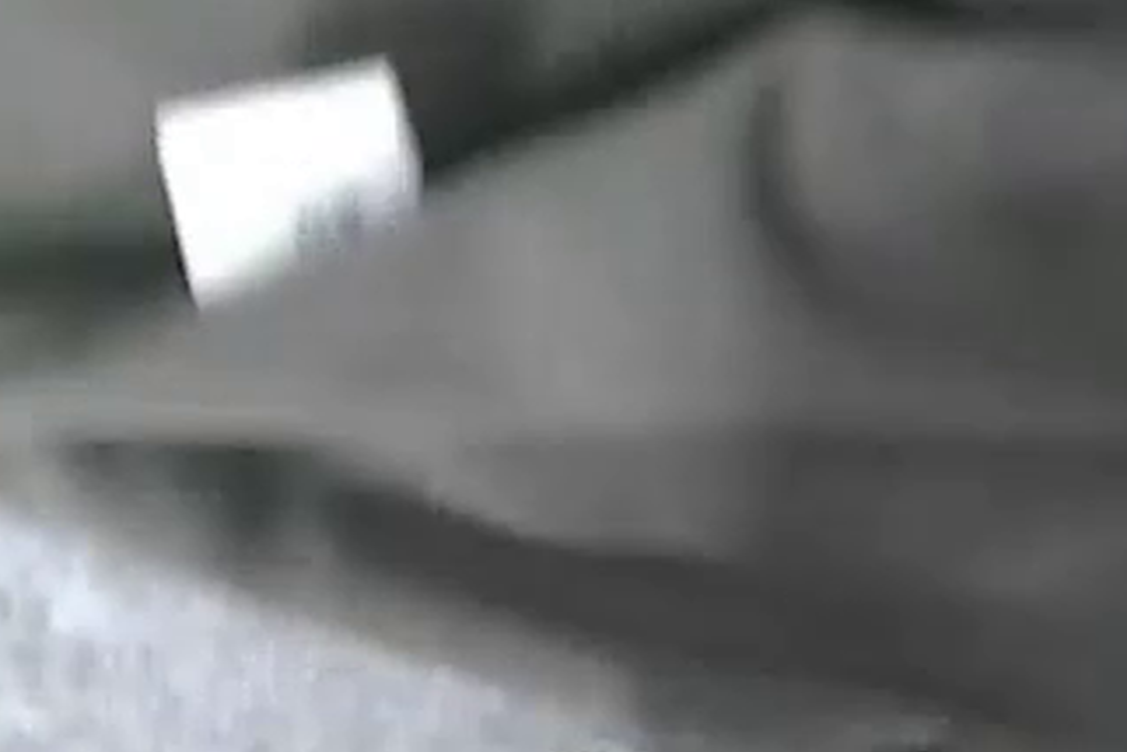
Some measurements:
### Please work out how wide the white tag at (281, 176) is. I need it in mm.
Roughly 14 millimetres.

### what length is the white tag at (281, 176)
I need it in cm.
Roughly 2.3 centimetres.

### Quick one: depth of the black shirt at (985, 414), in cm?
Roughly 14.0 centimetres.

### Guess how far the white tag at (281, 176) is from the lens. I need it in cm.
Roughly 13.5 centimetres.

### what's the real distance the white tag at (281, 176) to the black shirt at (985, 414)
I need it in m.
Roughly 0.064 metres.

